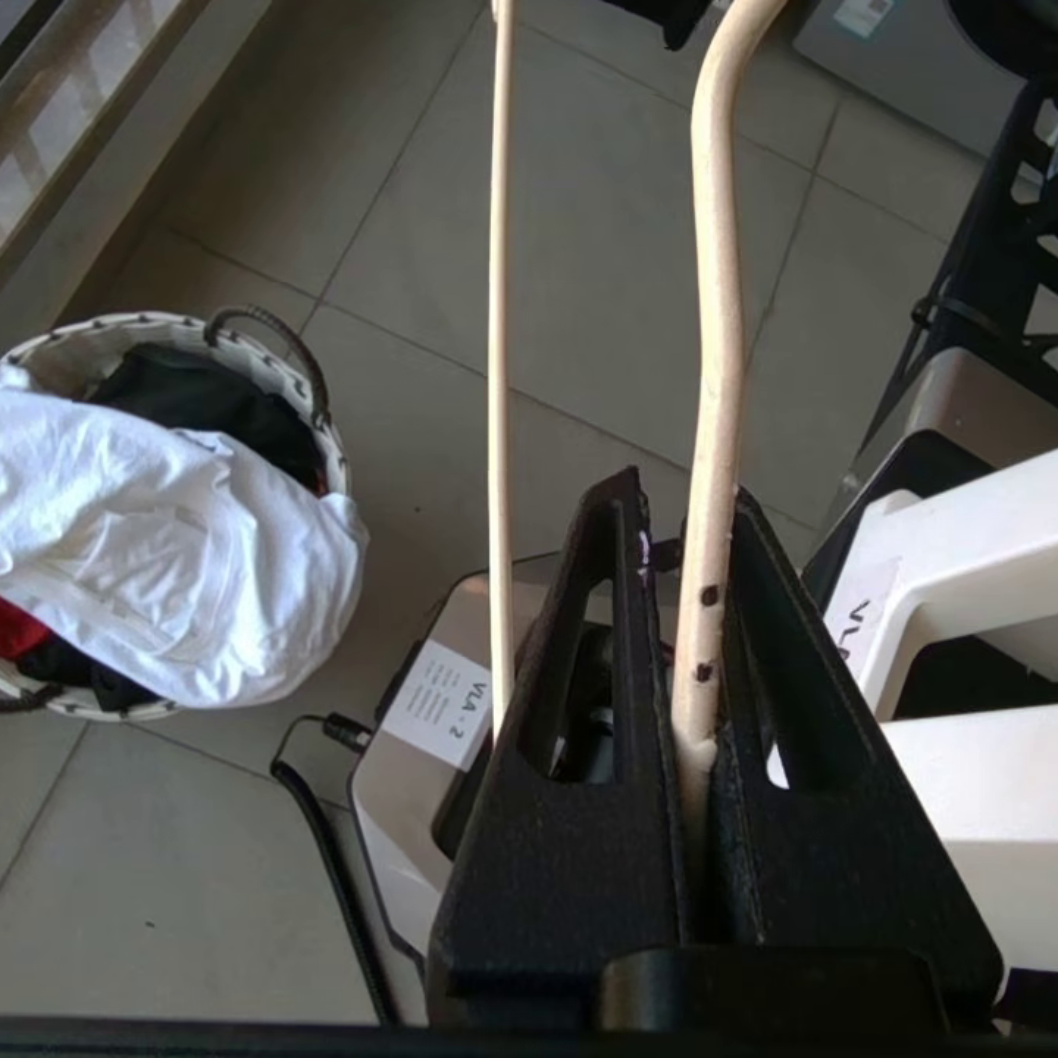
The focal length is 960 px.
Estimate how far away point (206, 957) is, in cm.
106.9
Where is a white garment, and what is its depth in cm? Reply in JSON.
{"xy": [6, 490], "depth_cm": 72.9}
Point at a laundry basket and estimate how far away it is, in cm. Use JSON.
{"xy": [71, 357], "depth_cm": 87.3}
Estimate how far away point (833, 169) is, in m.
1.598
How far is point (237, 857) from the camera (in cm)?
110.2
